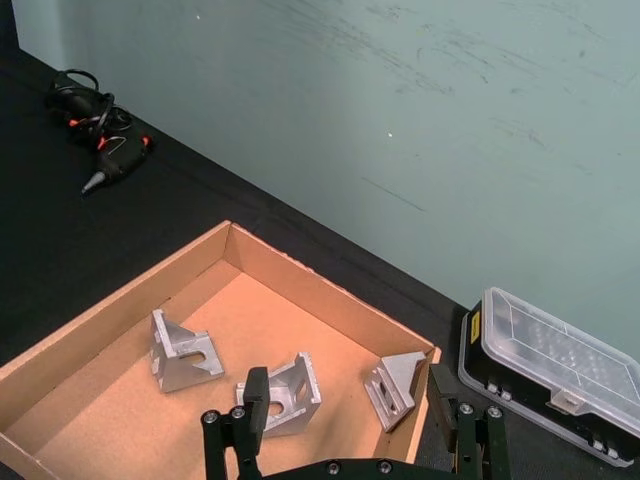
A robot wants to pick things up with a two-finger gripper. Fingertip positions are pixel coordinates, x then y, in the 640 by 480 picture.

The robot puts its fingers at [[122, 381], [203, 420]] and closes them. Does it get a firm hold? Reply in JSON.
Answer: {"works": false, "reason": "slips"}

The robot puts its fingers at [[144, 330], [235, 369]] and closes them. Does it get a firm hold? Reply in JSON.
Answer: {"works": true}

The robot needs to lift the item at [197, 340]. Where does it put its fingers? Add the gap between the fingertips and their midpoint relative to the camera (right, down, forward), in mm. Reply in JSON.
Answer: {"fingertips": [[137, 332], [216, 385]], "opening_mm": 62, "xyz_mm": [-90, 74, 246]}

